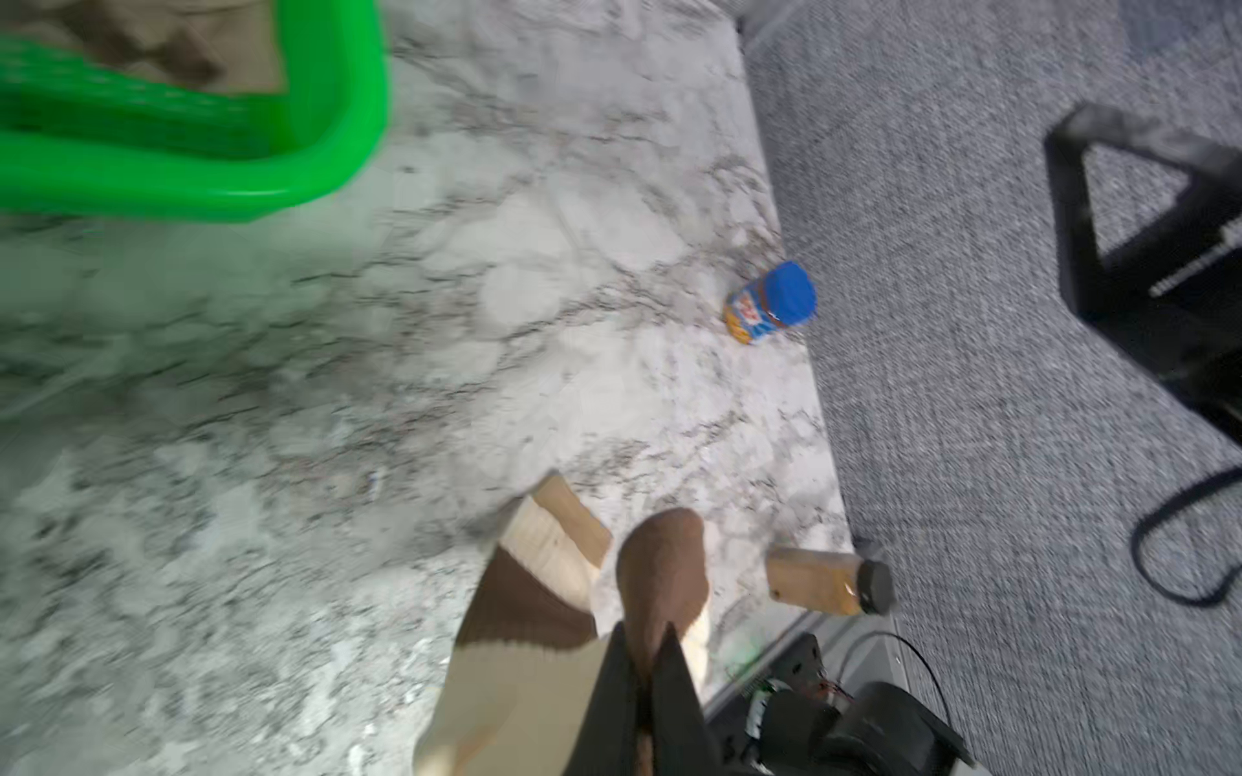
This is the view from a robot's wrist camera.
To pick up the blue-lidded jar at (773, 302), how wide is it across? -> 5.0 cm, roughly.
